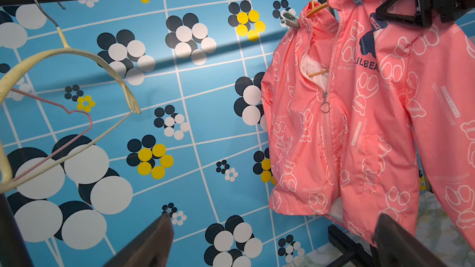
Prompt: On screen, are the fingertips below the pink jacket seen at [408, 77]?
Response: yes

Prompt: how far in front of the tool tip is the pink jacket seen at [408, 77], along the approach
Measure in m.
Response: approximately 0.252 m

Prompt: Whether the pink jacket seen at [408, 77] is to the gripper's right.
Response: yes

